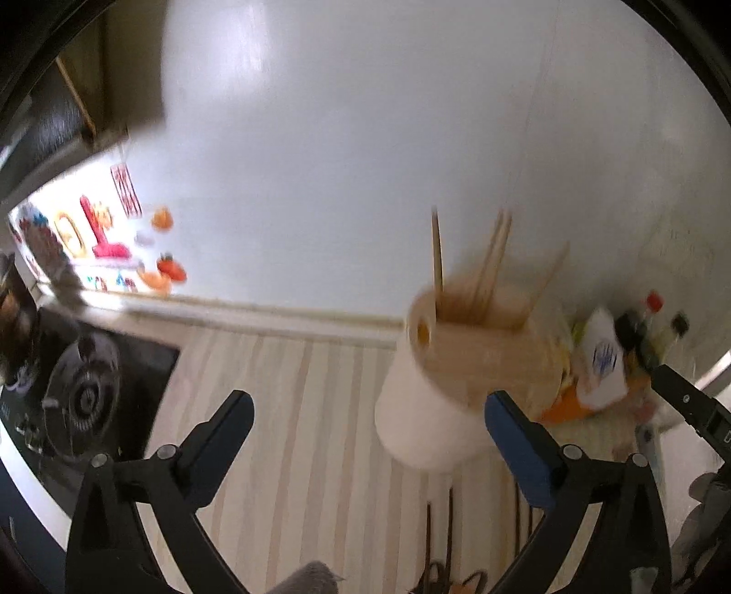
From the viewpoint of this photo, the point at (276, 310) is 39 cm away.
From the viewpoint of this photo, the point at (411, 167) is 23 cm away.
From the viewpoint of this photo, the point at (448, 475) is 30 cm away.
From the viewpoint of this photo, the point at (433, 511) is 28 cm away.
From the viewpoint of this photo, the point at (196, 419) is 32 cm away.
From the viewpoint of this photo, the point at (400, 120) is 20 cm away.
